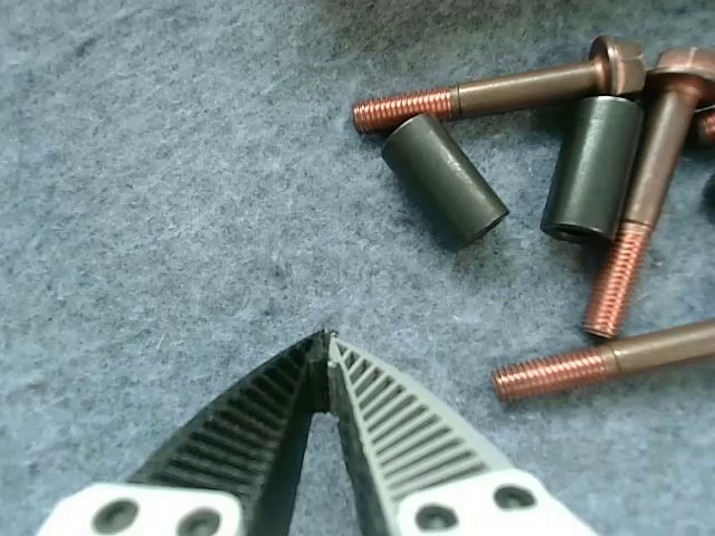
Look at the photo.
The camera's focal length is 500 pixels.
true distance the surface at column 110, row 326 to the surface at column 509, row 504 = 12cm.
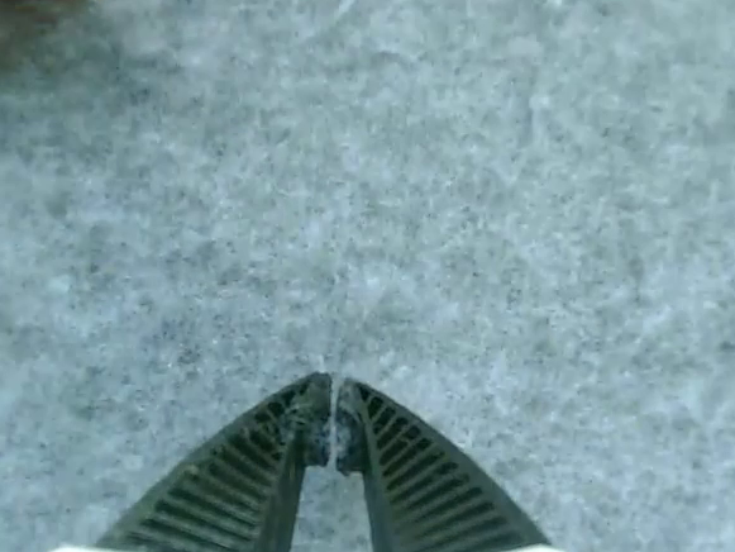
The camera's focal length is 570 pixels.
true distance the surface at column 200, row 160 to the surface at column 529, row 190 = 8cm.
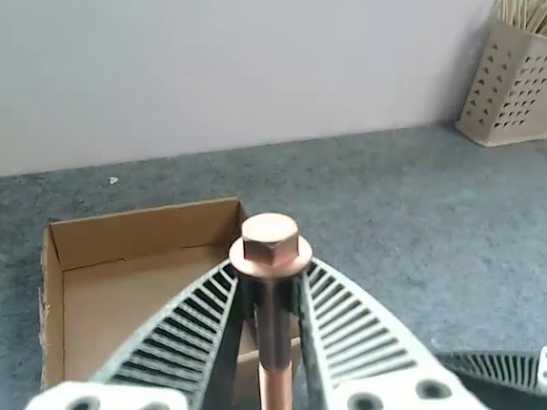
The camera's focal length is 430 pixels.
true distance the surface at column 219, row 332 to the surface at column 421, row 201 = 44cm.
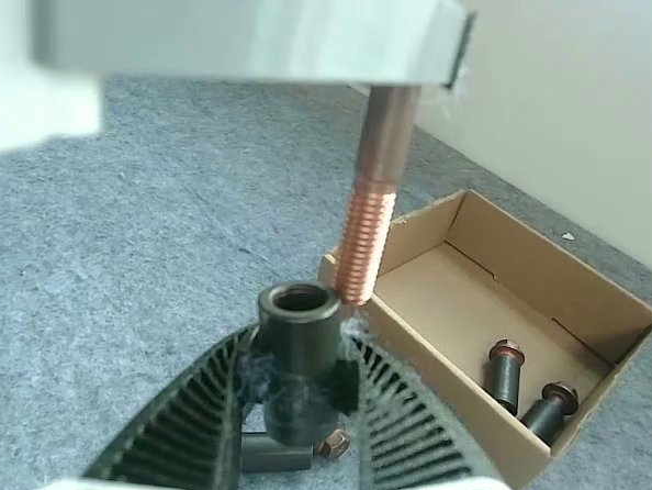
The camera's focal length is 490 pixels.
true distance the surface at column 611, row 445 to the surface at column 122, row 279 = 31cm.
